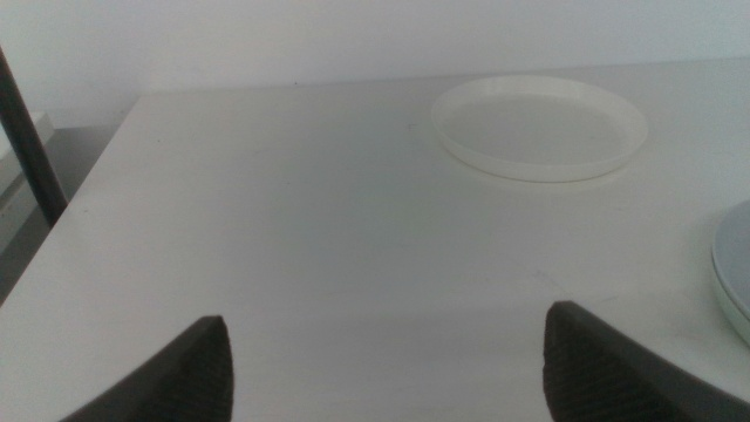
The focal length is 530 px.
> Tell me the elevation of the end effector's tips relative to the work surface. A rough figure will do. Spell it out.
fourteen centimetres
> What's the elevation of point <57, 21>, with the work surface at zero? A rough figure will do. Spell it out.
nine centimetres
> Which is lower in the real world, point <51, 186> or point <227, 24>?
point <51, 186>
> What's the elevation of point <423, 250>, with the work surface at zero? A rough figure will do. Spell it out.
zero centimetres
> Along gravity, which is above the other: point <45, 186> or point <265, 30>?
point <265, 30>
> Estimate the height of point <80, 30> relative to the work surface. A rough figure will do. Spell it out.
eight centimetres
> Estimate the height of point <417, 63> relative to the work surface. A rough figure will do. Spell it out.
two centimetres
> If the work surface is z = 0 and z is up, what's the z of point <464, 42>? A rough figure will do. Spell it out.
four centimetres
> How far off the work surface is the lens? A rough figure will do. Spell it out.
twenty-three centimetres
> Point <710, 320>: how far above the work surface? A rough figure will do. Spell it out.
zero centimetres
